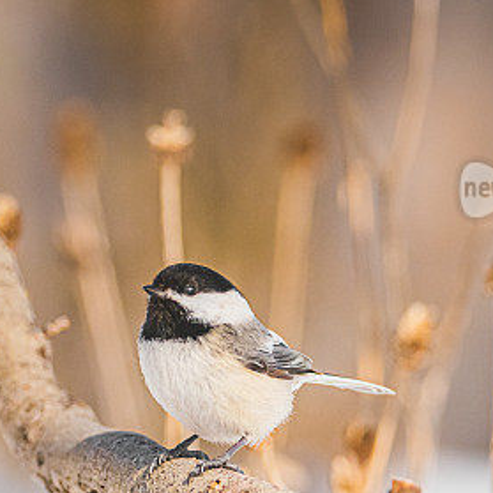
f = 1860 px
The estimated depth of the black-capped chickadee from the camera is 751 millimeters.
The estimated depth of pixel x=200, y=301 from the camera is 754 millimeters.
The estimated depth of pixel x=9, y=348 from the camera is 856 millimeters.
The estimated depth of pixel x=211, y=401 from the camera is 746 millimeters.
